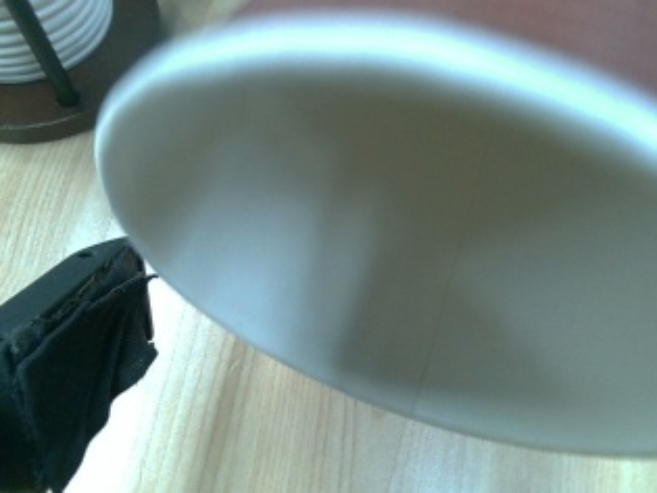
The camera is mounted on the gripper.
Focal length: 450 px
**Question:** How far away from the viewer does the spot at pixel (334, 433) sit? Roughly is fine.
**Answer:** 17 cm

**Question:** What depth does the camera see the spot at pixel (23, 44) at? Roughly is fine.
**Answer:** 16 cm

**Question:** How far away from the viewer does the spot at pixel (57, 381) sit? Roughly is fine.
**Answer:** 7 cm

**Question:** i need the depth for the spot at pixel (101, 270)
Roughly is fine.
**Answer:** 8 cm

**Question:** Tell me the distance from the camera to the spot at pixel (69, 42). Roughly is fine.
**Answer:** 17 cm

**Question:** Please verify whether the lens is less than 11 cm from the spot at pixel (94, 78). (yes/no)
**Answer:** no

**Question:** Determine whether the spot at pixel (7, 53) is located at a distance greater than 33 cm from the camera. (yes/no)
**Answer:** no

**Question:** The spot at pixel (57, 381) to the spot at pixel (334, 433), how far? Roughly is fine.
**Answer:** 12 cm

